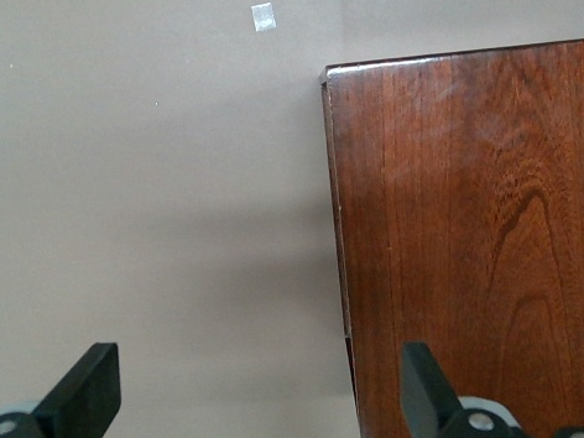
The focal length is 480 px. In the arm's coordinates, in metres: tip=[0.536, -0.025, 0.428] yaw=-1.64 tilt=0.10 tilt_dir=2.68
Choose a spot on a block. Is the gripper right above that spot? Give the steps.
Block: at (494, 172)
Spot straight below the gripper: (296, 158)
Gap right in the picture ≈ 0.164 m
Gap up in the picture ≈ 0.019 m, after correcting for the viewing angle (in raw pixels, the point is below the landing spot)
Picture right, in the arm's axes = (cos(yaw), sin(yaw)) = (cos(-1.64), sin(-1.64)) = (-0.069, -0.998)
Picture up, in the arm's axes = (-sin(yaw), cos(yaw)) = (0.998, -0.069)
Move = gap right × picture right + gap up × picture up = 0.164 × (-0.069, -0.998) + 0.019 × (0.998, -0.069) = (0.008, -0.165) m
Target = tip + move = (0.536, -0.025) + (0.008, -0.165) = (0.544, -0.190) m
Length of the move = √(0.008² + (-0.165)²) = 0.165 m
Lined up (within 0.02 m)? 0.165 ≥ 0.02, so no
